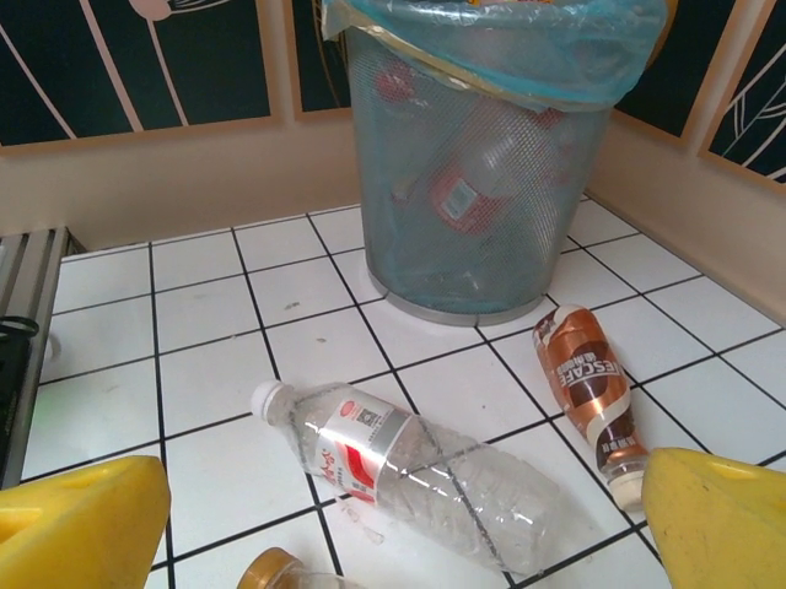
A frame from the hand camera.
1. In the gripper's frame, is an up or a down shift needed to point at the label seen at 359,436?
It's down in the gripper's frame.
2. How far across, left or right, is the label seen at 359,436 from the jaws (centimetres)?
From here, 2.5 cm to the left.
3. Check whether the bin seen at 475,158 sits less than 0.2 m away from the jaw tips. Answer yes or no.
No.
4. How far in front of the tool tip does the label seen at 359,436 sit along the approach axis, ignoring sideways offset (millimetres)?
The label seen at 359,436: 177 mm.
